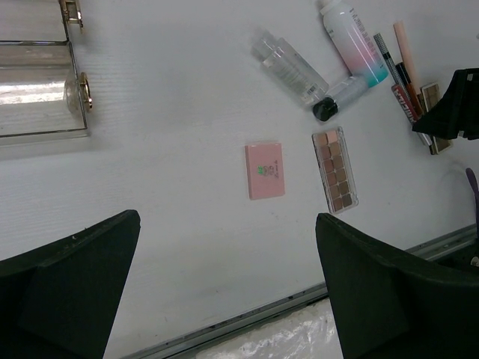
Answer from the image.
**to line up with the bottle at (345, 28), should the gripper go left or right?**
Right.

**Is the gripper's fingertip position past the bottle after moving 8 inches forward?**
No.

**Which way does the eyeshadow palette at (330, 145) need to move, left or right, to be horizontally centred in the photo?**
Left.

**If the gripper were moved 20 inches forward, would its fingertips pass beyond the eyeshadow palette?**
Yes.

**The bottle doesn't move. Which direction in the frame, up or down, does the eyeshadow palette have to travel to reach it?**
Up.

